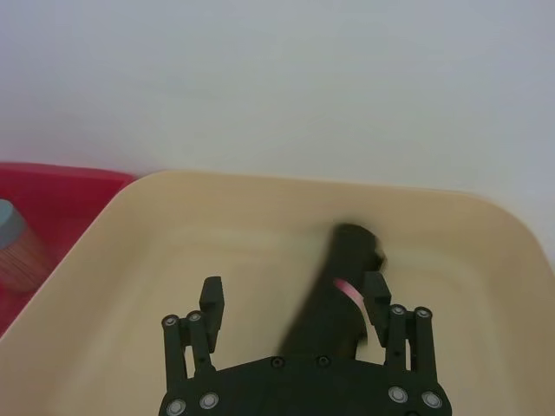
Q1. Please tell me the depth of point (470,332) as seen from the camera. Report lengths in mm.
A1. 285 millimeters

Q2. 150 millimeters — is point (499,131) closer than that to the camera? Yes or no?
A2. no

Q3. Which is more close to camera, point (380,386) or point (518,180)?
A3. point (380,386)

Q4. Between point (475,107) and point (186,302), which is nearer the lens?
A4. point (475,107)

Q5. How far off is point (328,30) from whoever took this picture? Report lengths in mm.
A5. 237 millimeters

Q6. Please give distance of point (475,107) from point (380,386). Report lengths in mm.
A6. 232 millimeters

